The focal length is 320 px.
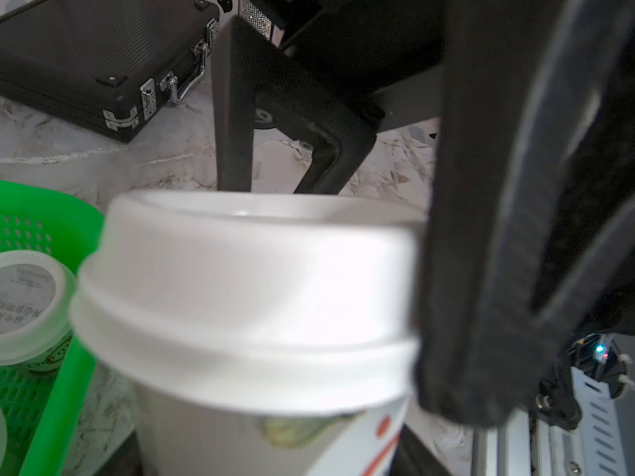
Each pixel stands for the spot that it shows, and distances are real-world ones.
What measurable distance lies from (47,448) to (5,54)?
406 mm

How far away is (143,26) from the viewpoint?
0.420 metres

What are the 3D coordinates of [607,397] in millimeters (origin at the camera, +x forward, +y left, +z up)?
(380, -296, -156)

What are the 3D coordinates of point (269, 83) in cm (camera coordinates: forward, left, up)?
(10.7, 1.7, 4.8)

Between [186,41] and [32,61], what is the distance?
0.188 m

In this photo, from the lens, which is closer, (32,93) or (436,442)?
(436,442)

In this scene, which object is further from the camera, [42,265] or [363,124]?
[42,265]

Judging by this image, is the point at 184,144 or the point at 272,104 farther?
the point at 184,144

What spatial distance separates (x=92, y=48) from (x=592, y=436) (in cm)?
66.1

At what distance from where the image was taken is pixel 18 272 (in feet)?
0.606

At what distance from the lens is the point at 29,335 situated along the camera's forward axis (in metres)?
0.163

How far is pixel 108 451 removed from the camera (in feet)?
0.680

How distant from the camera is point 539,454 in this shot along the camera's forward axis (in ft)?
1.042

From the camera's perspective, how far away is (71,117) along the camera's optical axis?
356 mm

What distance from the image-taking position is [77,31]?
0.373 meters

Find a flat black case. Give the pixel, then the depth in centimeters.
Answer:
[94, 47], 36.5 centimeters

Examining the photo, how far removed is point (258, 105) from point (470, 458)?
1.054ft

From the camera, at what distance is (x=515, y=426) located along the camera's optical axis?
32.5 cm
